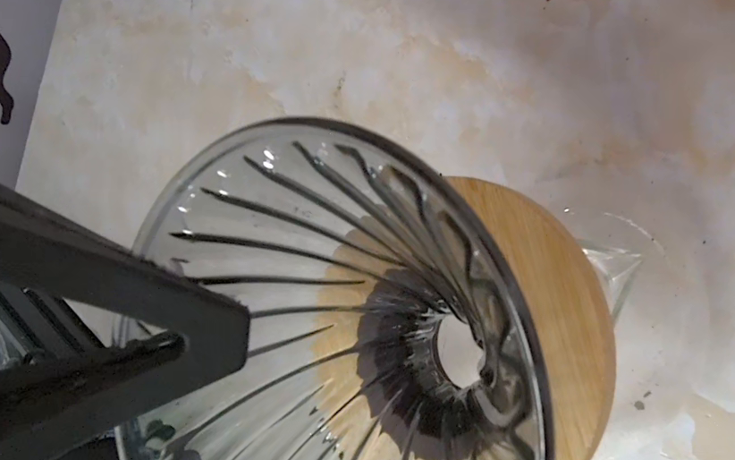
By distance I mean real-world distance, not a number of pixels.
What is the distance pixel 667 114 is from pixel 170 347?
21.4cm

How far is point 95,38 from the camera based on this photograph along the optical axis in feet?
1.662

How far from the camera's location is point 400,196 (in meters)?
0.121

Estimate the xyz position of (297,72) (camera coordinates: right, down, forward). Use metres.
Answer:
(-0.038, -0.087, 0.380)

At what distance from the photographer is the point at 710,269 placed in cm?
23.4

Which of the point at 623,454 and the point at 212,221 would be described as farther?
the point at 623,454

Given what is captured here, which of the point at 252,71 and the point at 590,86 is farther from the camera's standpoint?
the point at 252,71

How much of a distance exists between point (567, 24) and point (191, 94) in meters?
0.263

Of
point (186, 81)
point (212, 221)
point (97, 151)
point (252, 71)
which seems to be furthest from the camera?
point (97, 151)

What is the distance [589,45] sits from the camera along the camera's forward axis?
0.270m

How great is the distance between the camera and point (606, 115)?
0.264 meters

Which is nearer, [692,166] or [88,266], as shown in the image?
[88,266]

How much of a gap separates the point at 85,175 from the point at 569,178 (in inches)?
15.37

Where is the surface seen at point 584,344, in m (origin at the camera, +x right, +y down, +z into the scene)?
(0.057, 0.028, 0.148)

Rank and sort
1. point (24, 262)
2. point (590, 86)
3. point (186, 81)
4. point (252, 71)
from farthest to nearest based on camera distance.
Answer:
1. point (186, 81)
2. point (252, 71)
3. point (590, 86)
4. point (24, 262)

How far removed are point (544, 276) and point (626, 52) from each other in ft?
0.496

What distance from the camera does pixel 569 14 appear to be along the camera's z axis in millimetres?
277

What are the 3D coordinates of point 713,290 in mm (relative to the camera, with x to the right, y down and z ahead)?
(146, 23, 232)

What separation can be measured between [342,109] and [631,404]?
0.714ft

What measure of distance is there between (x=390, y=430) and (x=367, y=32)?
242mm

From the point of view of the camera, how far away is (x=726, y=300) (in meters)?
0.229

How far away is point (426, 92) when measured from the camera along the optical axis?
32.4cm

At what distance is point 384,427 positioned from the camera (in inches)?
6.32
